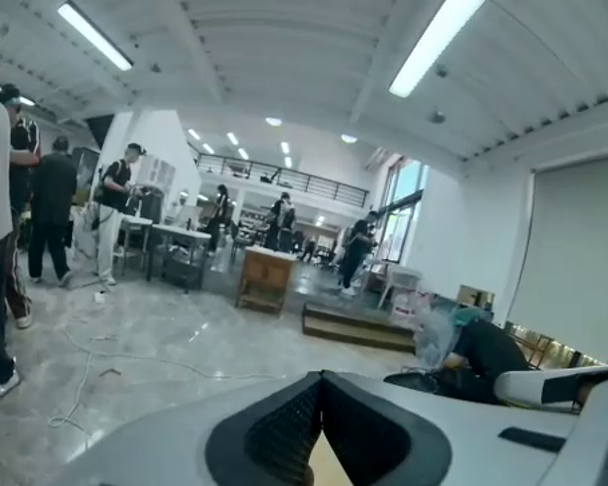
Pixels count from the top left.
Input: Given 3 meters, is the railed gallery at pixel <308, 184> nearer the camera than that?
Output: nope
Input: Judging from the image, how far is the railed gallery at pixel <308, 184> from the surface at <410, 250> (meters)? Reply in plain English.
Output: The railed gallery at pixel <308, 184> and the surface at <410, 250> sit about 2.98 meters from each other.
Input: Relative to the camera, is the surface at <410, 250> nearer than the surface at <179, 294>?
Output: nope
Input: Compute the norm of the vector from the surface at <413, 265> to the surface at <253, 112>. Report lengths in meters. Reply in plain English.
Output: The vector from the surface at <413, 265> to the surface at <253, 112> has a length of 3.61 meters.
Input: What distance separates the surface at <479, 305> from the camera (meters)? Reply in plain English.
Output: The distance between the lens and the surface at <479, 305> is 1.72 meters.
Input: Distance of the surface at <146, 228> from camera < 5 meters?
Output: yep
